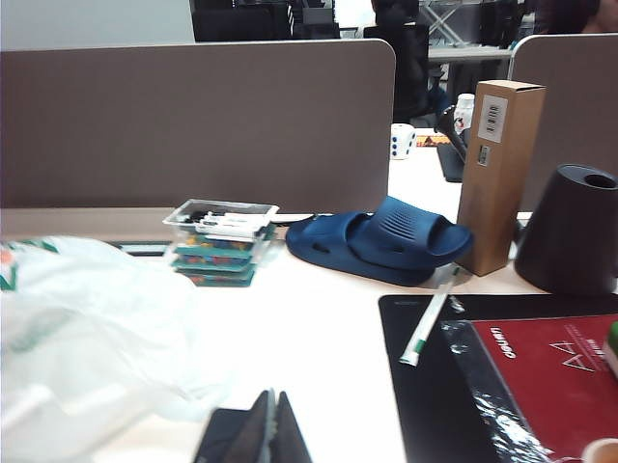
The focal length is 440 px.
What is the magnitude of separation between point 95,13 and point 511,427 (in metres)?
2.378

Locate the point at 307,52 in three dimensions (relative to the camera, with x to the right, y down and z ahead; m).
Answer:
(-0.012, -0.301, 0.745)

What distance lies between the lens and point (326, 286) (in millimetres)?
699

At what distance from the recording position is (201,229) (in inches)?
29.44

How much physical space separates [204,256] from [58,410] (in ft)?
1.143

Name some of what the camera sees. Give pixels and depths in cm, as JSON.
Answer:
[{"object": "dark cone-shaped container", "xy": [573, 230], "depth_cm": 62.6}]

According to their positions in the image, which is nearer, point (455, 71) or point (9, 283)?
point (9, 283)

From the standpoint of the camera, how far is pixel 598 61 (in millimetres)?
720

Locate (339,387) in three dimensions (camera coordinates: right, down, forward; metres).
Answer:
(0.029, 0.185, 0.518)

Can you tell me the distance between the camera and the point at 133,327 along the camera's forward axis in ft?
1.532

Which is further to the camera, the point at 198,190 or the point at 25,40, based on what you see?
the point at 25,40

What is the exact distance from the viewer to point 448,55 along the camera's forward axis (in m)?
3.420

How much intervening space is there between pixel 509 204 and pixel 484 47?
3498 mm

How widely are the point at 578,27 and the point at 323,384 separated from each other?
182.0cm

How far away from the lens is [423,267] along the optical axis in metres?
0.665

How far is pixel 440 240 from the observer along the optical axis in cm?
67.5

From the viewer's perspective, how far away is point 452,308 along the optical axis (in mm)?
632

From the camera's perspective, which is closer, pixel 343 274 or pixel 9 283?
pixel 9 283
